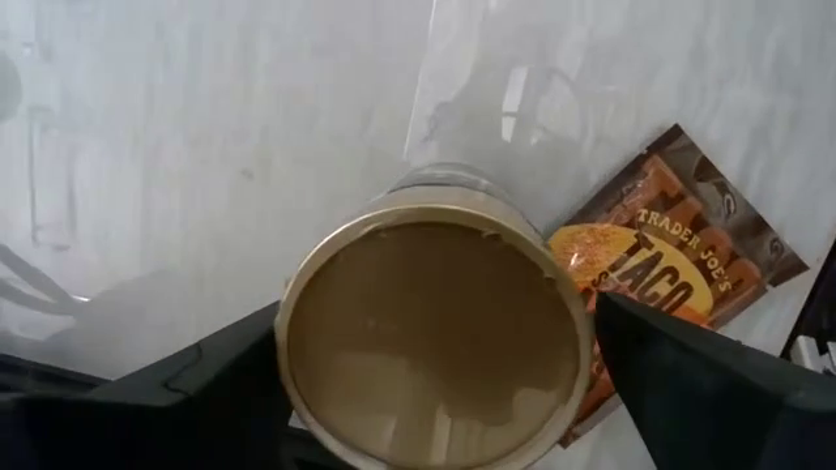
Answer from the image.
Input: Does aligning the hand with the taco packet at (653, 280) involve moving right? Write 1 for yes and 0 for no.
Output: 1
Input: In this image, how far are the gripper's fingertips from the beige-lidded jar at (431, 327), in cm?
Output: 2.9cm
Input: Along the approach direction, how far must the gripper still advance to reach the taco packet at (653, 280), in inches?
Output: 2.4in
